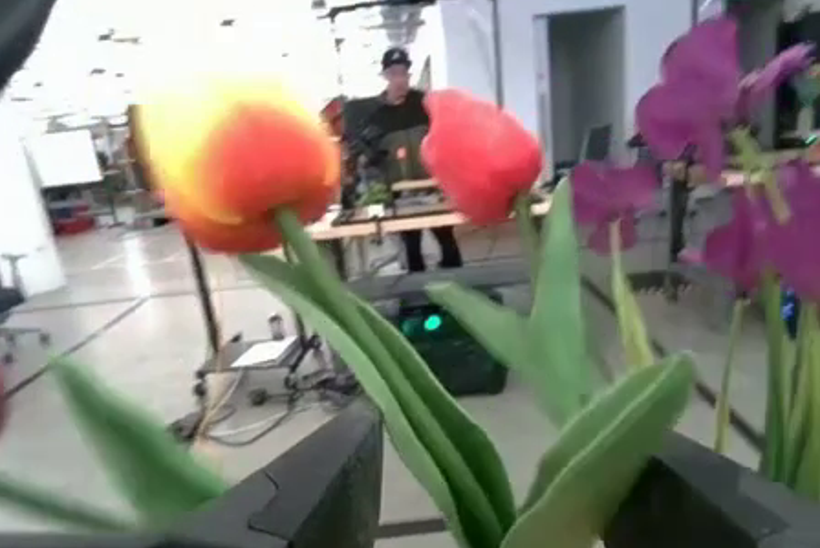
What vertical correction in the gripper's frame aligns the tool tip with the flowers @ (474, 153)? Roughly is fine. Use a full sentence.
The up/down move of the end effector in its own frame that lines it up with the flowers @ (474, 153) is 4 cm up.
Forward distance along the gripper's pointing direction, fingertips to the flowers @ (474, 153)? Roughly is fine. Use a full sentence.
The forward offset of the flowers @ (474, 153) from the gripper's fingertips along the tool axis is 10 cm.
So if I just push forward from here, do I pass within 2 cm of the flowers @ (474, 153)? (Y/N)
N
